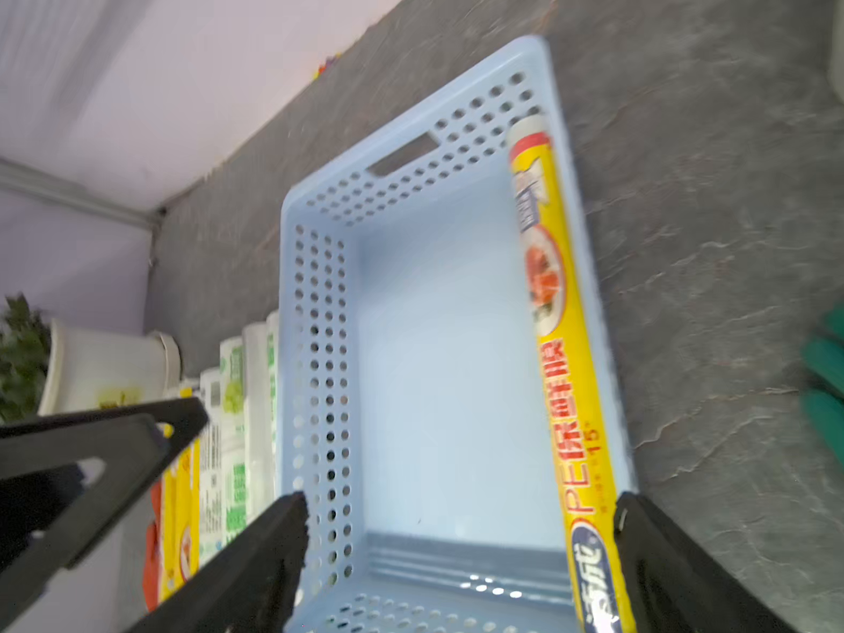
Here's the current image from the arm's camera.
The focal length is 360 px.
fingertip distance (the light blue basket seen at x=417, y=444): 0.22 meters.
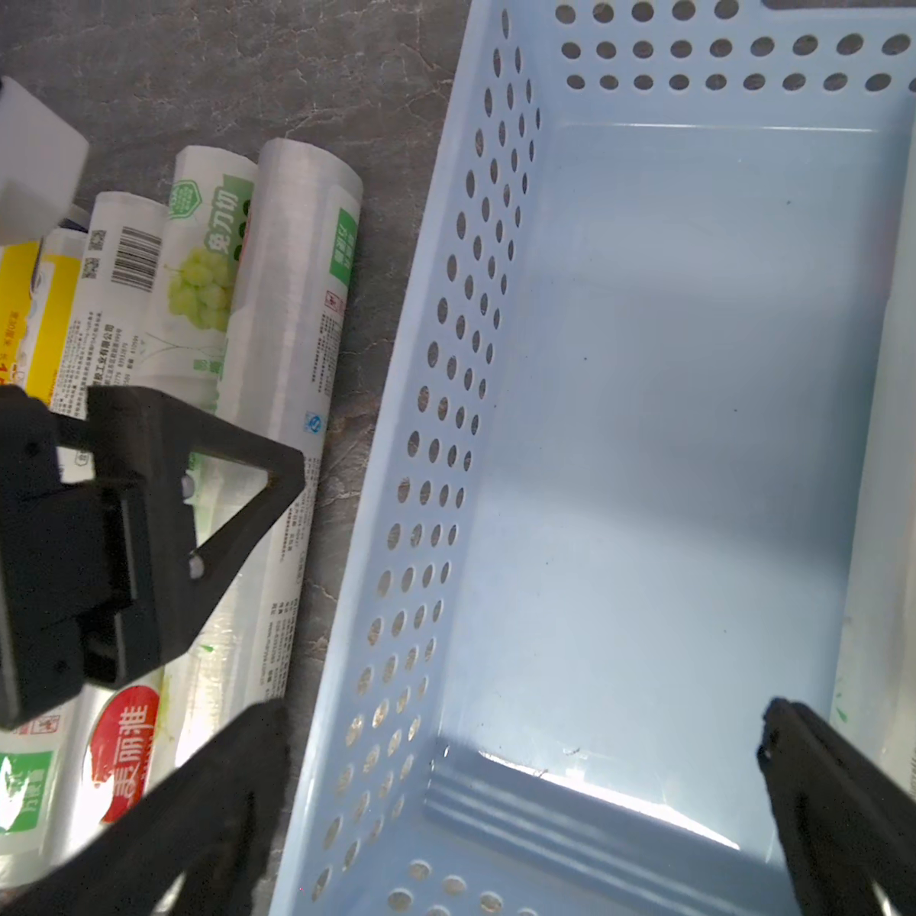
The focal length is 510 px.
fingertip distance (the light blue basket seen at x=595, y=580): 0.13 meters.
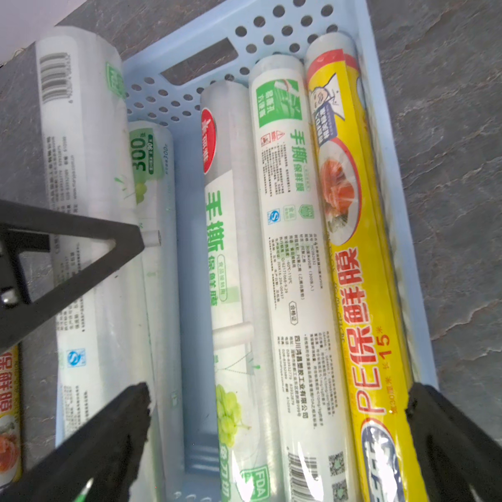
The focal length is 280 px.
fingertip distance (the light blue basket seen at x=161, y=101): 0.26 meters.
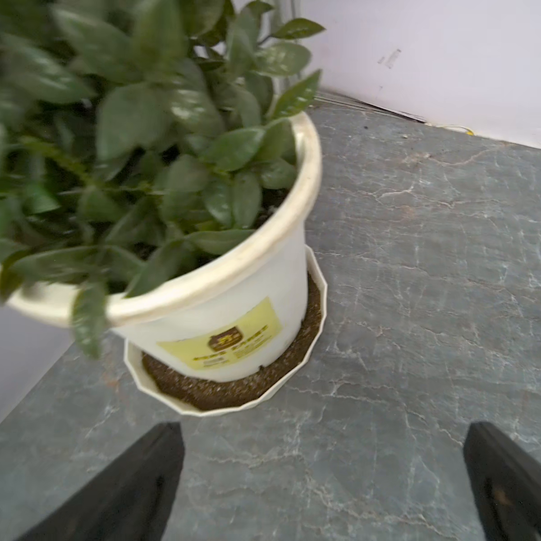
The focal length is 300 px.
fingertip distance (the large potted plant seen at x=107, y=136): 0.10 meters.
